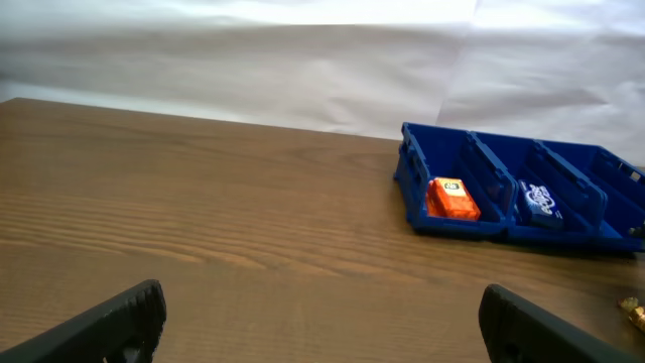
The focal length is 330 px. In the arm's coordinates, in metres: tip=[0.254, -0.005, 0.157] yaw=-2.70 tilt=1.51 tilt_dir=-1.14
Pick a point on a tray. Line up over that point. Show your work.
Tray: pixel (413, 166)
Going straight down, the gripper lands: below the picture
Error right in the picture ≈ 0.116 m
Error up in the picture ≈ 0.305 m
Picture right, in the arm's axes = (cos(yaw), sin(yaw)) = (cos(-2.70), sin(-2.70)) = (-0.904, -0.427)
Picture up, in the arm's axes = (-sin(yaw), cos(yaw)) = (0.427, -0.904)
Move = error right × picture right + error up × picture up = 0.116 × (-0.904, -0.427) + 0.305 × (0.427, -0.904) = (0.025, -0.325) m
Goal = tip + move = (0.254, -0.005) + (0.025, -0.325) = (0.279, -0.330) m
Length of the move = √(0.025² + (-0.325)²) = 0.326 m
Lined up already (within 0.02 m)? 0.326 ≥ 0.02, so no
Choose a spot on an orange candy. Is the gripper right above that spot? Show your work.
Orange candy: pixel (453, 199)
Going straight down, the gripper lands: below the picture
Error right in the picture ≈ 0.156 m
Error up in the picture ≈ 0.258 m
Picture right, in the arm's axes = (cos(yaw), sin(yaw)) = (cos(-2.70), sin(-2.70)) = (-0.904, -0.427)
Picture up, in the arm's axes = (-sin(yaw), cos(yaw)) = (0.427, -0.904)
Move = error right × picture right + error up × picture up = 0.156 × (-0.904, -0.427) + 0.258 × (0.427, -0.904) = (-0.031, -0.300) m
Goal = tip + move = (0.254, -0.005) + (-0.031, -0.300) = (0.223, -0.305) m
Length of the move = √((-0.031)² + (-0.300)²) = 0.302 m
Lined up (within 0.02 m)? 0.302 ≥ 0.02, so no
